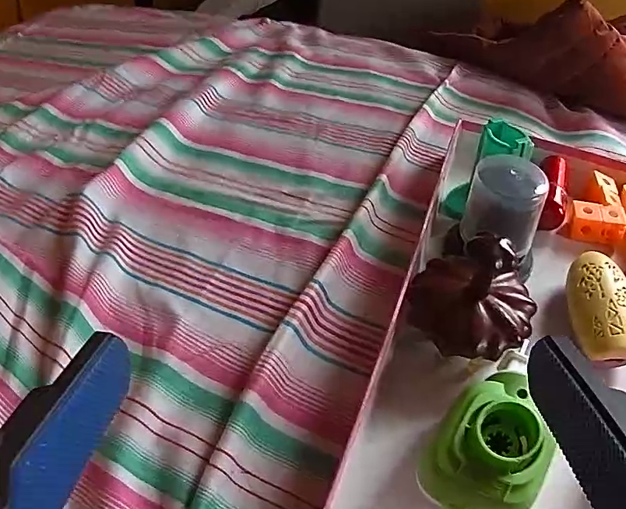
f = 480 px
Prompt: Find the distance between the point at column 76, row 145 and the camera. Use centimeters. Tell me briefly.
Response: 38cm from the camera.

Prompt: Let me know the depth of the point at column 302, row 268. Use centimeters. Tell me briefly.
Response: Around 28cm.

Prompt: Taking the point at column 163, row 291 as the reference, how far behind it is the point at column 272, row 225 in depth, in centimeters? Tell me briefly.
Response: By about 4cm.

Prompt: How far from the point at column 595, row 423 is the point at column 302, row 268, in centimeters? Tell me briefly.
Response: roughly 22cm

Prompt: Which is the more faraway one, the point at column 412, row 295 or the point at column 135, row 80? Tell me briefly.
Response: The point at column 135, row 80 lies farther out.

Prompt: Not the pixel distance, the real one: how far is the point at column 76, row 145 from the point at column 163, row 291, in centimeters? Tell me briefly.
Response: 20cm

